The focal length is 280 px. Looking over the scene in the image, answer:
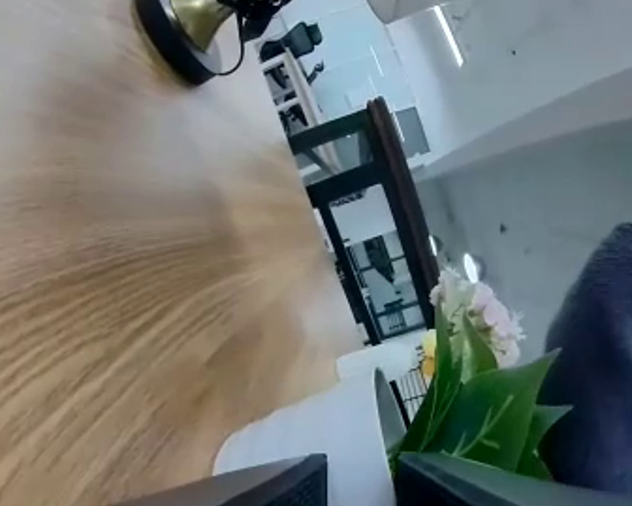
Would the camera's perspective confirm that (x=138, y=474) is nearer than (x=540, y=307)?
Yes

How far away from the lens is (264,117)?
1.796 ft

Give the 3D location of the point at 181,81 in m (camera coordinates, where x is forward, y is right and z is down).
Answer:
(0.261, -0.132, -0.170)

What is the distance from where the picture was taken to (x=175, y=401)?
0.403 feet

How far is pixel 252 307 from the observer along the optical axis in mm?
245

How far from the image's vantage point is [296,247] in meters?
0.452

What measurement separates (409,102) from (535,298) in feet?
12.959

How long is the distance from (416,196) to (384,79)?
4854 millimetres

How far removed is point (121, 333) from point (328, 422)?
99 mm

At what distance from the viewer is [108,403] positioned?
91 millimetres

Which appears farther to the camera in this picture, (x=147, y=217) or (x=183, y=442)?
(x=147, y=217)

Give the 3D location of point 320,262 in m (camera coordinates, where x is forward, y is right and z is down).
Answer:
(0.588, 0.009, 0.019)

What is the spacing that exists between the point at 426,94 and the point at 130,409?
564.6 centimetres

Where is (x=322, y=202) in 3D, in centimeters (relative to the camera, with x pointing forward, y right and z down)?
(78.0, 1.7, -13.7)

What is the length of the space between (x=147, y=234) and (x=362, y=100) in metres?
5.288

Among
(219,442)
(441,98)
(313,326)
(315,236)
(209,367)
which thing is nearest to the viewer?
(219,442)

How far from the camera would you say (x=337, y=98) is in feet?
15.420

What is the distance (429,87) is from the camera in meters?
4.544

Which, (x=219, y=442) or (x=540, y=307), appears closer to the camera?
(x=219, y=442)

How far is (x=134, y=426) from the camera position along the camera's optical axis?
0.314ft

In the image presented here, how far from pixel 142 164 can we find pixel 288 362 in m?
0.206

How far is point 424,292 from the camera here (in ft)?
2.537

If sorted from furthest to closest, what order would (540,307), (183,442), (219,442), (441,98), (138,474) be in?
(441,98) > (540,307) > (219,442) > (183,442) > (138,474)
